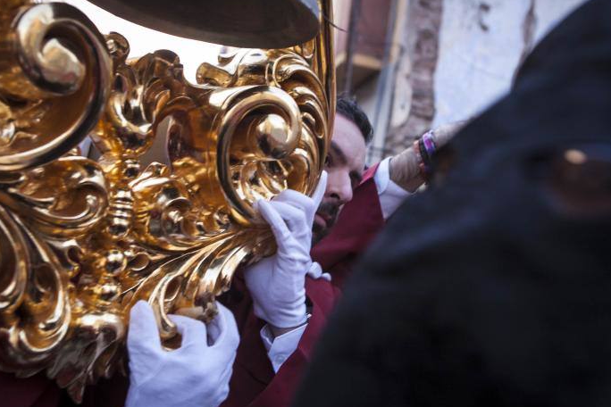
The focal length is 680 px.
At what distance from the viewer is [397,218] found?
40cm

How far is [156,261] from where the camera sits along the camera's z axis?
1044 millimetres

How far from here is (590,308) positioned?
1.05 feet

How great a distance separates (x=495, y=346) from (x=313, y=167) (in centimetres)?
92

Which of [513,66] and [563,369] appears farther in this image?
[513,66]

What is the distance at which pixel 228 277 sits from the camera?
1.12 m

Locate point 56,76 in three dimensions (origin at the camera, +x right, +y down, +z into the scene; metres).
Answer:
(-0.30, -0.15, 0.83)

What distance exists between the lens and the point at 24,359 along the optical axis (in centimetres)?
86

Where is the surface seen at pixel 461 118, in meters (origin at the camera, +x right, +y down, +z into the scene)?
(1.34, -0.73, 5.86)

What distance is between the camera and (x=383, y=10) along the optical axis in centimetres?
654

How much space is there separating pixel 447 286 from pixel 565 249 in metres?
0.06

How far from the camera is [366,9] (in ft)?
21.4

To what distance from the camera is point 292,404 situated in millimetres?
388

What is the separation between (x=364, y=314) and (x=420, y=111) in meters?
5.59

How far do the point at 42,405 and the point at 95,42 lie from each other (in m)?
0.51

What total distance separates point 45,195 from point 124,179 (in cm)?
13

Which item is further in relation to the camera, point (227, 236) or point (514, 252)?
point (227, 236)

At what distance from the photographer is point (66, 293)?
91 cm

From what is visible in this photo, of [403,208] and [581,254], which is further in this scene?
[403,208]

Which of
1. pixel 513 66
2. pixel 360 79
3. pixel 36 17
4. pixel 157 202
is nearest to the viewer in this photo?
pixel 36 17

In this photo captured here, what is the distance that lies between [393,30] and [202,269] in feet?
18.3

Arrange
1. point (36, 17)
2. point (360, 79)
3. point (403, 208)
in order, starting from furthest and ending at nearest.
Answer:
point (360, 79) → point (36, 17) → point (403, 208)

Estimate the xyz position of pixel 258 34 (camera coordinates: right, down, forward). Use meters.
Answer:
(-0.08, -0.28, 1.14)
